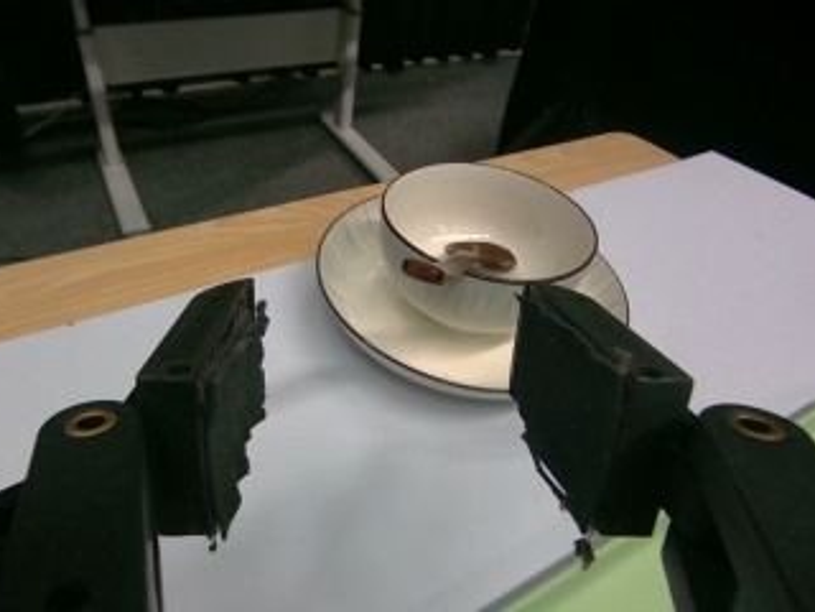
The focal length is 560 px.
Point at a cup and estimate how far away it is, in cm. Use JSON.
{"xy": [469, 212], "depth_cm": 33.7}
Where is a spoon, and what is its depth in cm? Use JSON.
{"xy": [431, 271], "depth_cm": 26.1}
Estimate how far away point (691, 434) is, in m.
0.072
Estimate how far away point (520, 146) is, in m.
1.562
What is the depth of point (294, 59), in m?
1.767
